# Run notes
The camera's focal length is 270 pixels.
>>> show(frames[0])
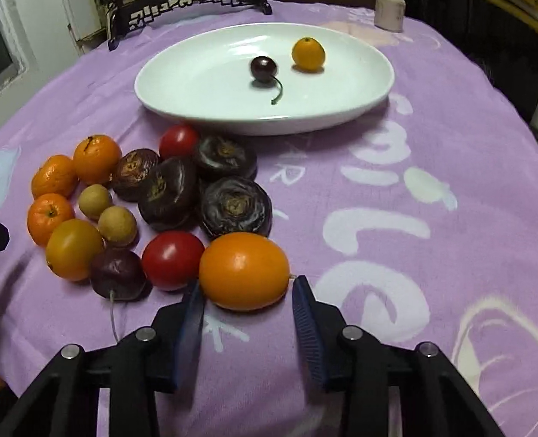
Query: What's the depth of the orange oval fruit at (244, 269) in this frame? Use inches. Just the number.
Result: 4.1
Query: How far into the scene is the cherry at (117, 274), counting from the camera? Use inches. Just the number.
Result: 4.3
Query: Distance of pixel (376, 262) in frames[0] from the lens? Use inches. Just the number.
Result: 5.3
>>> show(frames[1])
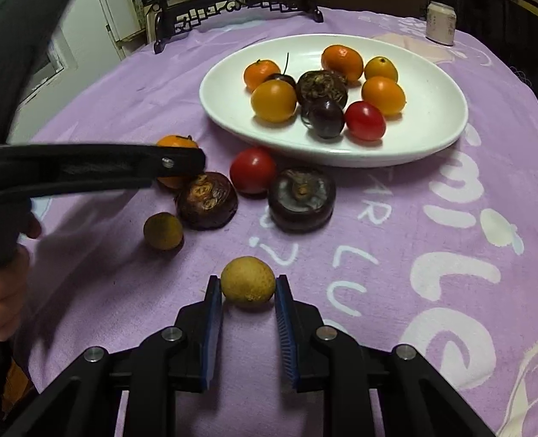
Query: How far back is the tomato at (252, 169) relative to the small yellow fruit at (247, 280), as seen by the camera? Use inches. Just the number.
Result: 1.9
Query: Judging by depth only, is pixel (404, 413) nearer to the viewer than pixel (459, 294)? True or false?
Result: true
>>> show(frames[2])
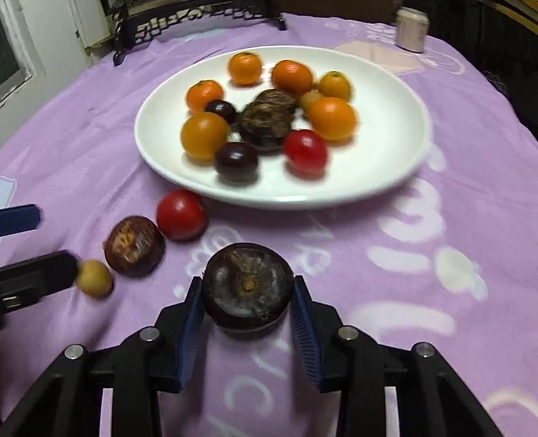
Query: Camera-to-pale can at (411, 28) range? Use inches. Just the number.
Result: 13.8
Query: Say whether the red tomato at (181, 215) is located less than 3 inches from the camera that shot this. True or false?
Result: false
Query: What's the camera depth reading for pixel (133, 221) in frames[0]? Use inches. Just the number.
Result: 5.5
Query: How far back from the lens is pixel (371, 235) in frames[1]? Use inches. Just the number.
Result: 5.9
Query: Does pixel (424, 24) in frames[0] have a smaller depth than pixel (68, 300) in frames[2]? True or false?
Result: false
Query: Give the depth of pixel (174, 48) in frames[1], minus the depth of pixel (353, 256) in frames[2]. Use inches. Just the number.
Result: 12.7
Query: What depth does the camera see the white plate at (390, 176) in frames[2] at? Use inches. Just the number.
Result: 5.5
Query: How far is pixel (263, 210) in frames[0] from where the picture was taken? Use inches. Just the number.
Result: 5.3
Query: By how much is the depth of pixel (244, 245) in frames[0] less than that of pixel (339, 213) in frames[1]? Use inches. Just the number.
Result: 2.0
